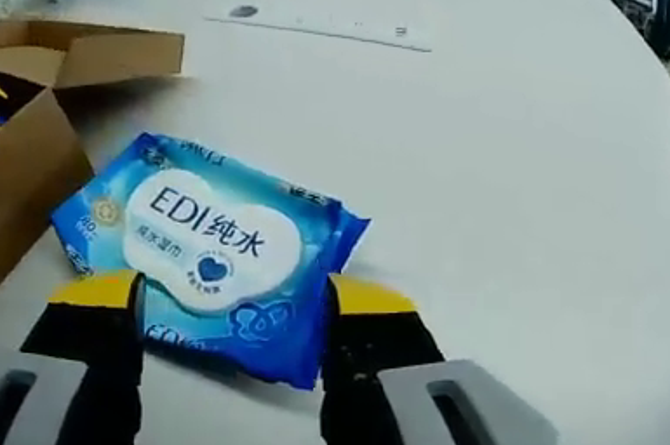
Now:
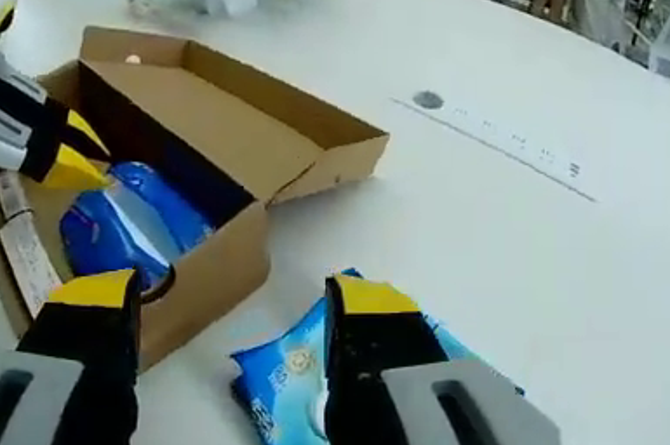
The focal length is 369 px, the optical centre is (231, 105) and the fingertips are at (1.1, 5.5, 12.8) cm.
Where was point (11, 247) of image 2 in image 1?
out of view
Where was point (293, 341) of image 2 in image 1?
[93, 192]
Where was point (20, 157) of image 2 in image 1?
out of view
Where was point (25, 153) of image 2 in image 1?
out of view
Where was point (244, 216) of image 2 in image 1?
[38, 100]
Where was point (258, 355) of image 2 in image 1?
[63, 206]
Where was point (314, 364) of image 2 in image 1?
[121, 215]
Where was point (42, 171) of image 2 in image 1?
out of view
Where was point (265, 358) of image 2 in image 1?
[70, 209]
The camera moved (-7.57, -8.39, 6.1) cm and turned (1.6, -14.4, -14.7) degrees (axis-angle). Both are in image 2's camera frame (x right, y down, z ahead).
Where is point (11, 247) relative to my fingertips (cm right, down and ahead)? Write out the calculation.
In image 1: out of view, so can't triangulate
Estimated depth ≈ 20.5 cm
Right of the camera ≈ -15.0 cm
Down from the camera ≈ 9.7 cm
Offset = (right, down, depth) - fingertips = (-15.0, 9.7, 20.5) - (1.1, 5.5, 12.8) = (-16.1, 4.2, 7.7) cm
Between the fingers? no
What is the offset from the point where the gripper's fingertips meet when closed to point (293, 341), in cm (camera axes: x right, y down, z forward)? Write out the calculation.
In image 1: (93, 192)
Lens distortion: too large to triangulate
Estimated depth ≈ 17.0 cm
Right of the camera ≈ 3.4 cm
Down from the camera ≈ 12.9 cm
Offset = (right, down, depth) - fingertips = (3.4, 12.9, 17.0) - (1.1, 5.5, 12.8) = (2.3, 7.4, 4.2) cm
Between the fingers? no
